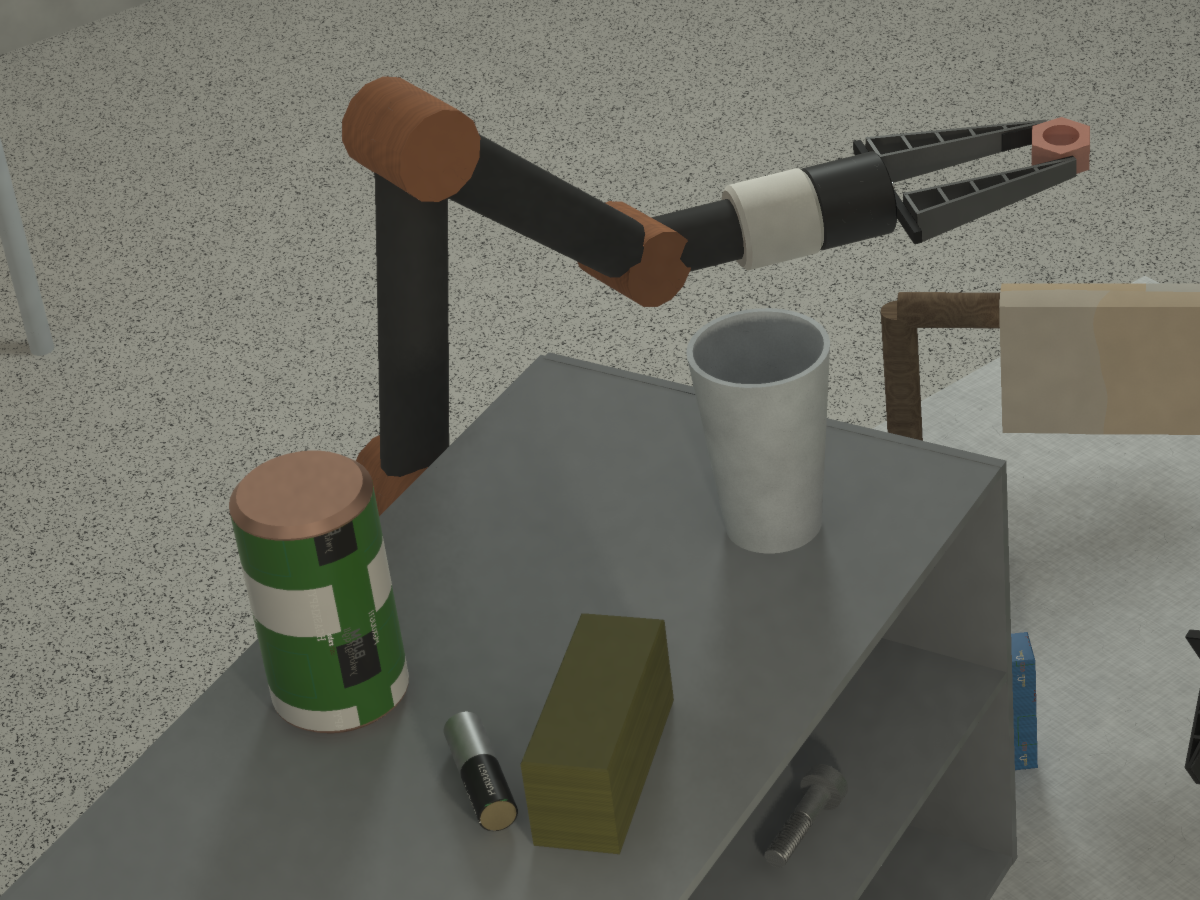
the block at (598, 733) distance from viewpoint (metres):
1.23
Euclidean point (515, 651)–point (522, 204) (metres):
0.38
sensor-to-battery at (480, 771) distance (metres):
1.27
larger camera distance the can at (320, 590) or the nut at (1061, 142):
nut
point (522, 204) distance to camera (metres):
1.65
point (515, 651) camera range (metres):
1.36
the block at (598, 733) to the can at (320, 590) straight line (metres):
0.15
